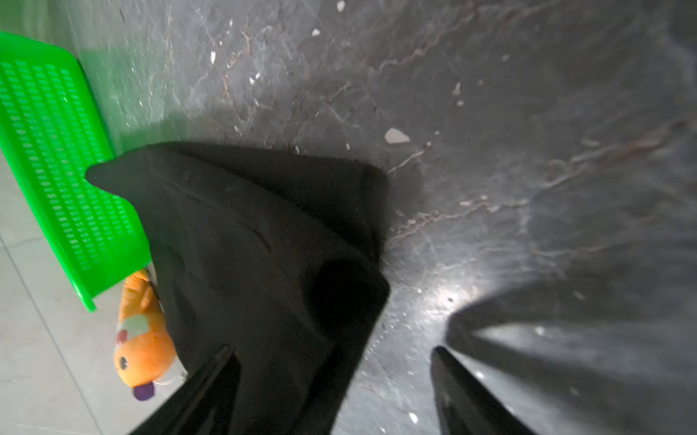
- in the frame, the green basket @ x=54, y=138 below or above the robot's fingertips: Above.
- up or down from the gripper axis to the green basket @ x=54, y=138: Up.
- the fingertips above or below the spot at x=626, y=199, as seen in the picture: Below.
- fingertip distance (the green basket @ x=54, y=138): 43 cm.
